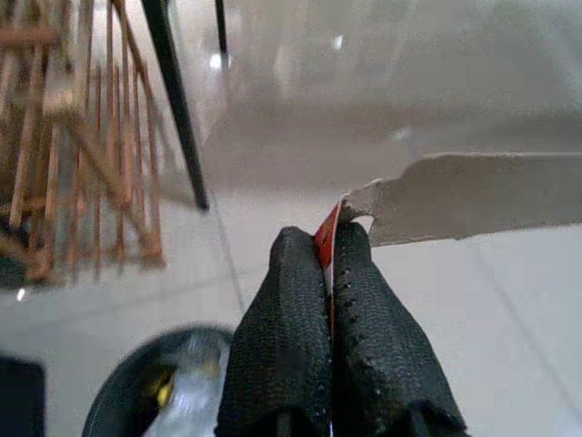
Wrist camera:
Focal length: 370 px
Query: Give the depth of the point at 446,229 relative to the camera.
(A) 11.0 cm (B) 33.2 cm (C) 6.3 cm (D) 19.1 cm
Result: (A) 11.0 cm
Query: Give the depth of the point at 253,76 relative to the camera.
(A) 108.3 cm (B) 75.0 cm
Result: (A) 108.3 cm
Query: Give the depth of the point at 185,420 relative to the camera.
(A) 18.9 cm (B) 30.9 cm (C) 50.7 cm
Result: (C) 50.7 cm
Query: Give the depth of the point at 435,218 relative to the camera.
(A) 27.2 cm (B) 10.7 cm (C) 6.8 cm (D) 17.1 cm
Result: (B) 10.7 cm
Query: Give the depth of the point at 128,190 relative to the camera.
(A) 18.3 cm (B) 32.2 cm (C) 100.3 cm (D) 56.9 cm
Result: (D) 56.9 cm
